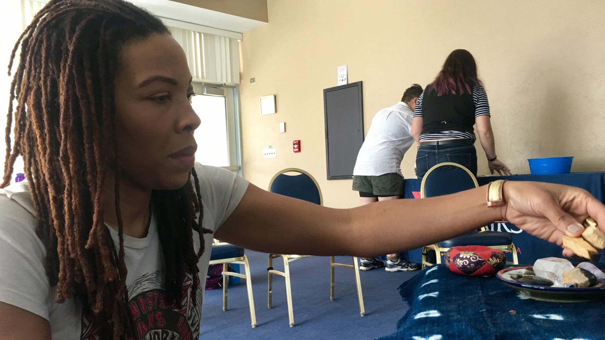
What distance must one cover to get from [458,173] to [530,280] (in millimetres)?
1882

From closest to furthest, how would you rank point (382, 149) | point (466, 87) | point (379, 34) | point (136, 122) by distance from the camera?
point (136, 122), point (466, 87), point (382, 149), point (379, 34)

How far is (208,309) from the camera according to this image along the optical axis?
9.22 ft

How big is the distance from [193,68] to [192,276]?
5.05 m

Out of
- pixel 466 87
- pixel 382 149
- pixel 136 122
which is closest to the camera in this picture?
pixel 136 122

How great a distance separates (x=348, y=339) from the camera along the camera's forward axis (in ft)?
7.18

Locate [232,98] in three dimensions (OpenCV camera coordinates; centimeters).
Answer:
(-95, -98, 613)

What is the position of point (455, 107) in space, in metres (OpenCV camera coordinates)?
(0.99, -0.40, 2.92)

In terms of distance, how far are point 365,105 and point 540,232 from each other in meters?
3.91

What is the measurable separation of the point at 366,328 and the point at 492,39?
2.61 meters

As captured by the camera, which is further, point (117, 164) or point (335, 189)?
point (335, 189)

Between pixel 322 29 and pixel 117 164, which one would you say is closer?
pixel 117 164

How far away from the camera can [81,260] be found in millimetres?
632

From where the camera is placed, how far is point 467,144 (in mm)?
2938

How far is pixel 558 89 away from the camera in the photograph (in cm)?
337

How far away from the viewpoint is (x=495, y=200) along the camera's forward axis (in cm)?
79

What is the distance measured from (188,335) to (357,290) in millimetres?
1883

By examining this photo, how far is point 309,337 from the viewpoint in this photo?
2244 mm

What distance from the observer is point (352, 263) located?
3.92m

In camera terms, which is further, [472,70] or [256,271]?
[256,271]

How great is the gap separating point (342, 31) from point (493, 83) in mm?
1770

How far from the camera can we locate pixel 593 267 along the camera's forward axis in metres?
0.95

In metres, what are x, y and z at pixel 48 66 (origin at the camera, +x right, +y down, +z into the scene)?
(-0.38, -0.15, 0.67)
